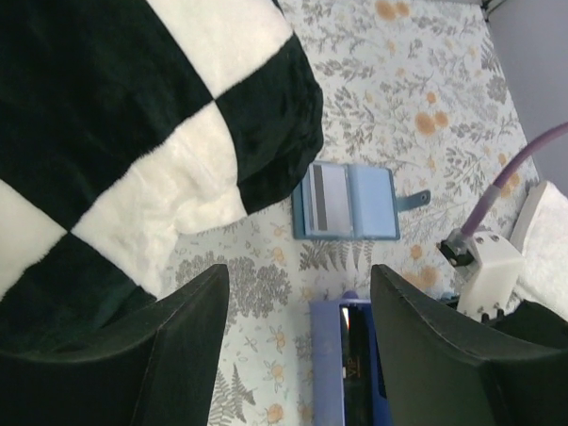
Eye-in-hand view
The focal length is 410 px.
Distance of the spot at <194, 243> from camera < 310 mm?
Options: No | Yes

No

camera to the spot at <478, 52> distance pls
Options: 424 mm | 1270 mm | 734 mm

734 mm

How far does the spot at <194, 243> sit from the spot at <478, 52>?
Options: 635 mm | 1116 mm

635 mm

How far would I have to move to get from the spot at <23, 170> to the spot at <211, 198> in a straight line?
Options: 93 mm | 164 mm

164 mm

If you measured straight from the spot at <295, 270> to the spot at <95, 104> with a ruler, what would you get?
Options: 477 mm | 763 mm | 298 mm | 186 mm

298 mm

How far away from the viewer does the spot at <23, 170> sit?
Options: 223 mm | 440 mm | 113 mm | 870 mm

223 mm

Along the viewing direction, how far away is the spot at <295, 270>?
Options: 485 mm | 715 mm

485 mm

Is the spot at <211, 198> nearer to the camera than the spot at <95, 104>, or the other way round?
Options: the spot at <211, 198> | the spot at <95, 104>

the spot at <95, 104>

